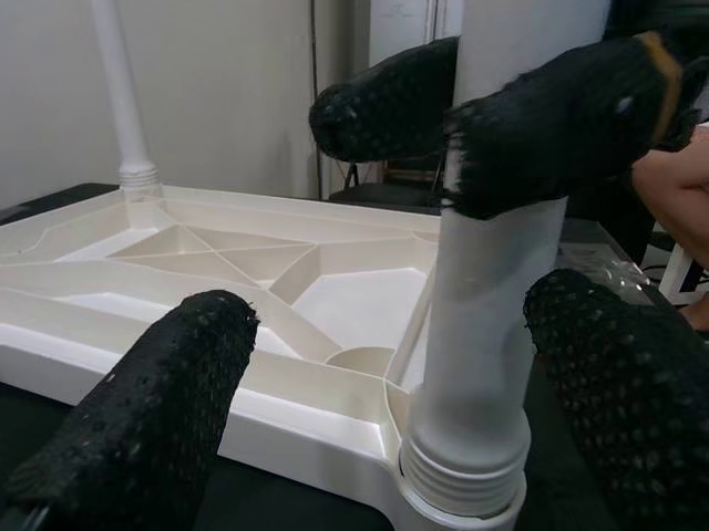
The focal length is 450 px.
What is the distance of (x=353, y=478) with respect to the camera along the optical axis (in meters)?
0.227

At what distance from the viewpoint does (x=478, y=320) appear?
0.156m

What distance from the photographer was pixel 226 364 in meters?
0.083

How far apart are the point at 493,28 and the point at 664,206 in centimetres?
111.5

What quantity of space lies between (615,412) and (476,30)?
0.095 metres

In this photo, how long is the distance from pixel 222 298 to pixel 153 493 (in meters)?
0.040

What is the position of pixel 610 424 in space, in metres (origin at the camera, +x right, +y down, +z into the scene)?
(0.040, 0.024, 0.069)

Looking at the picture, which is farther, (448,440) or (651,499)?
(448,440)

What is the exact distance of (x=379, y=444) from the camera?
0.230 m

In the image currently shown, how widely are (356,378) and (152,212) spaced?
427 millimetres

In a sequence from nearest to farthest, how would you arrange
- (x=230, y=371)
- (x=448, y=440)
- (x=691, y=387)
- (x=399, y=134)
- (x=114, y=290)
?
(x=691, y=387)
(x=230, y=371)
(x=399, y=134)
(x=448, y=440)
(x=114, y=290)

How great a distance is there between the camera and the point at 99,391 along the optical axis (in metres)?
0.062

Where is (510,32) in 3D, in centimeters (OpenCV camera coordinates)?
(3.7, -5.7, 10.7)

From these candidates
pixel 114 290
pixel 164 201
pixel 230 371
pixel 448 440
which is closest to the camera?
pixel 230 371

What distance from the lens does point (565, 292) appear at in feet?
0.291

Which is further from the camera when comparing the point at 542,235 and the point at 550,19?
the point at 542,235

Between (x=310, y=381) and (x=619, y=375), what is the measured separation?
0.654 feet

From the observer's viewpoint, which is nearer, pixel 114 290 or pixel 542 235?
pixel 542 235

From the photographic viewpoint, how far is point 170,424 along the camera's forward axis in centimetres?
6.2

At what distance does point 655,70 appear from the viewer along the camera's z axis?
3.85 inches

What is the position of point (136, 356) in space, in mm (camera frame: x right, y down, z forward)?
(-33, 14, 68)

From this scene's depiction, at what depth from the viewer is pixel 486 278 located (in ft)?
0.485
